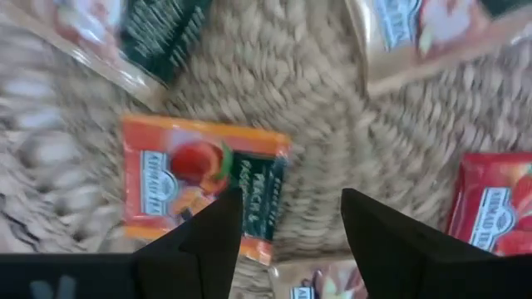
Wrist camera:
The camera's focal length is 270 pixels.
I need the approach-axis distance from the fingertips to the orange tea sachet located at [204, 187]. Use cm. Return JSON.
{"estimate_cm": 1.7}
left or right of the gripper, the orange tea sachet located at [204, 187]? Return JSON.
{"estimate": "left"}
